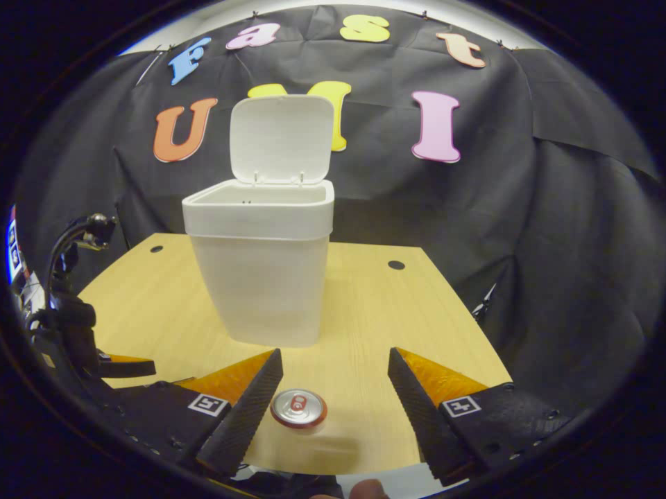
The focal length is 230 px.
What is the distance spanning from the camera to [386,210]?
719mm

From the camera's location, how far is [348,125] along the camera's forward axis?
59.5 cm

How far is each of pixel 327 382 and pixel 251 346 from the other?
0.491 ft

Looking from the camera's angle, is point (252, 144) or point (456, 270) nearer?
point (252, 144)

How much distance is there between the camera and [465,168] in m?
0.618

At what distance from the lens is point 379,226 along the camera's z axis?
74.6 cm

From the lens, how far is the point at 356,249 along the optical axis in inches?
28.36

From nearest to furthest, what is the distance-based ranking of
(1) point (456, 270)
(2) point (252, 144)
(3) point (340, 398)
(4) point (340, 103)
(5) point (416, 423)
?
(5) point (416, 423) < (3) point (340, 398) < (2) point (252, 144) < (4) point (340, 103) < (1) point (456, 270)

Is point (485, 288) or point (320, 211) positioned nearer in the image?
point (320, 211)

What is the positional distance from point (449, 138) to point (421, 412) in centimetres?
76.4

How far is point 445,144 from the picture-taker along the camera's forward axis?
57.7 centimetres

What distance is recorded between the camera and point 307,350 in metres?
0.347

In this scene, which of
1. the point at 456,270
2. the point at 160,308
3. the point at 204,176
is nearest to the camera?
the point at 160,308

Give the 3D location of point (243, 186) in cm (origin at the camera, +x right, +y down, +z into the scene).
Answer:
(-16.1, -13.3, 37.7)

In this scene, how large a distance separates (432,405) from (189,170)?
915 mm

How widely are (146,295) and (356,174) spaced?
2.349ft

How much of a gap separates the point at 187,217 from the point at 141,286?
44.9 cm

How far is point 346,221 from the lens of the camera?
740 mm

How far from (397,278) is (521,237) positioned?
62.2 centimetres

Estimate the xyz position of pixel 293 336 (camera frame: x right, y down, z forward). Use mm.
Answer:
(-62, 154, 331)

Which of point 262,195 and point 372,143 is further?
point 372,143

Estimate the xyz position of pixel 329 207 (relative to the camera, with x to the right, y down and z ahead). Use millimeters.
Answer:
(-3, -52, 244)

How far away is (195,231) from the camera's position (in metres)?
0.236
